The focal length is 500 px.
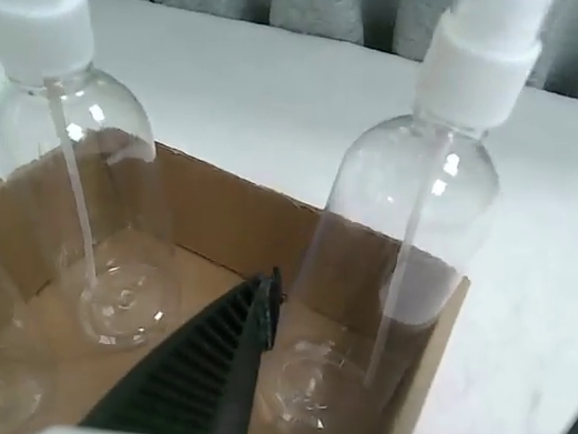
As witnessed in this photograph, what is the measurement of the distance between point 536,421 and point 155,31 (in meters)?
0.377

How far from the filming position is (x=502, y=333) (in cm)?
20.9

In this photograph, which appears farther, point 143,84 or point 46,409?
point 143,84

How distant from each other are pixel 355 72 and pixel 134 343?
258mm

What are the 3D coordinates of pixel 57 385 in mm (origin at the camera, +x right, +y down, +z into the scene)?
(-88, 64, 195)

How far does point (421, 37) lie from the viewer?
0.367m

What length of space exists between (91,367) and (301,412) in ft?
0.276

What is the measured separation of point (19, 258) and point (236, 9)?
280 millimetres

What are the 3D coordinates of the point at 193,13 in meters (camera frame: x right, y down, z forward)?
(-0.080, -0.172, 0.435)

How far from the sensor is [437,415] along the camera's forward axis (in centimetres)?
18.2

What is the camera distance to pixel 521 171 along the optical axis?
0.297m

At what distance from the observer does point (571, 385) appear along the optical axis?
19.2 centimetres

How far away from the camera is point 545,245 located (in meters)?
0.250

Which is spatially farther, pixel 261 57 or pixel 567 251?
pixel 261 57

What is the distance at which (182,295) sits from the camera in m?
0.226

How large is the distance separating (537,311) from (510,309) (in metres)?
0.012

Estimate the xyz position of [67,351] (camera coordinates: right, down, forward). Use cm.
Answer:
(-8.9, 5.4, 20.6)

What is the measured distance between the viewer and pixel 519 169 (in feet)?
0.976

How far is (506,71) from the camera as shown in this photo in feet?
0.341

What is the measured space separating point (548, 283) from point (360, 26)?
24.1cm

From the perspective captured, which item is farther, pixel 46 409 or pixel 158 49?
pixel 158 49
